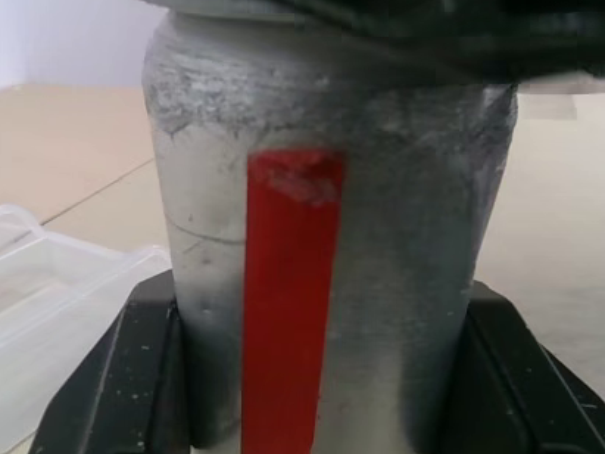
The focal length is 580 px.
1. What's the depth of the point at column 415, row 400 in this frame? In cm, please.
~7.6 cm
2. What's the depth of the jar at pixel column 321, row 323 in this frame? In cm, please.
~6.5 cm
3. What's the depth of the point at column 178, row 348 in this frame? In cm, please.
~7.6 cm
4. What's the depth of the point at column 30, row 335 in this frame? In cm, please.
~19.8 cm
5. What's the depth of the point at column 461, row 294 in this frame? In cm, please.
~7.3 cm
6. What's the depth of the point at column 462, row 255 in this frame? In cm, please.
~6.9 cm
